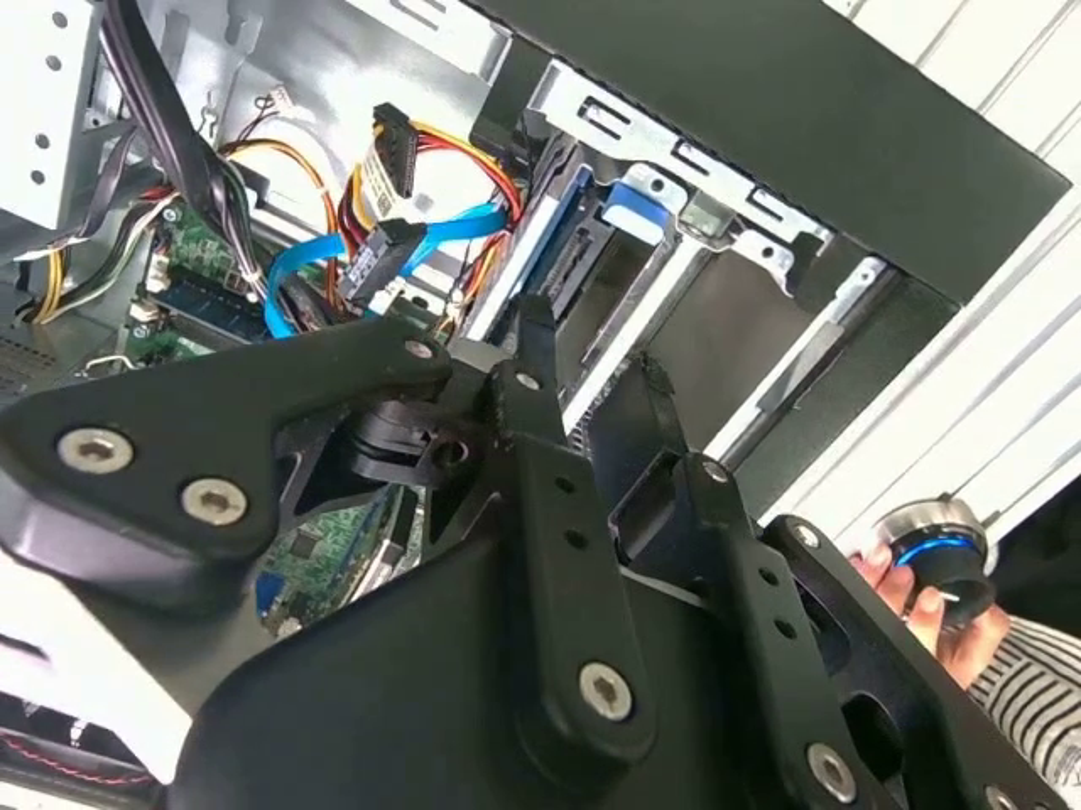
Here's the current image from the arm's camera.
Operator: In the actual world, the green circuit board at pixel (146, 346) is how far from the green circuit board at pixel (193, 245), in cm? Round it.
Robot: 7
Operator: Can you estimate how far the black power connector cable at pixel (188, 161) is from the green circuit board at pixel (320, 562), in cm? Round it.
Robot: 30
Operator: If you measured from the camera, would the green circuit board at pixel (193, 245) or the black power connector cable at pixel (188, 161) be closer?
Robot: black power connector cable
